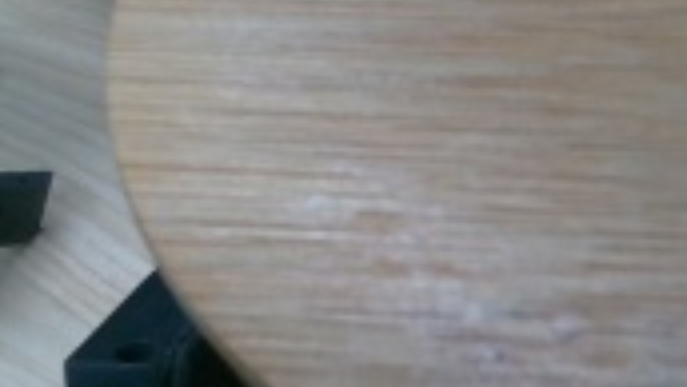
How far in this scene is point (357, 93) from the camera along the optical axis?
0.067 meters

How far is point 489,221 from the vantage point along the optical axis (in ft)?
0.195

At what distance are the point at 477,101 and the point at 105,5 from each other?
0.334 meters

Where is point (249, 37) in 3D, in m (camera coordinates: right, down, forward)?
(-0.007, -0.012, 0.072)

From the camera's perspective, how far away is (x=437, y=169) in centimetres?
6.2

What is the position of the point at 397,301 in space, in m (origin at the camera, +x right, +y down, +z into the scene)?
(0.004, 0.007, 0.057)

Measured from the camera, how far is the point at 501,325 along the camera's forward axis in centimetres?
5.5

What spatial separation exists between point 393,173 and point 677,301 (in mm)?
22

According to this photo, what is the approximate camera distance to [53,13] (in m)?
0.381

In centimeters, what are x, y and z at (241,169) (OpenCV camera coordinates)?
(-0.7, -0.2, 6.5)

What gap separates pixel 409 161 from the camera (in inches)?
2.48

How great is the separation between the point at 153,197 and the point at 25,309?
0.794 feet

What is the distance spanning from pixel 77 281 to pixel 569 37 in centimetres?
24.7

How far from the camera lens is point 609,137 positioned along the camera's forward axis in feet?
0.202

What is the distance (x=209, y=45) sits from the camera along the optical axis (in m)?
0.073

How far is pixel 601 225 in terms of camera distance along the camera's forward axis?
0.190 feet

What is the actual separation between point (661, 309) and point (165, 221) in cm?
3.5

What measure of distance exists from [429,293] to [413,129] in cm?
1.3
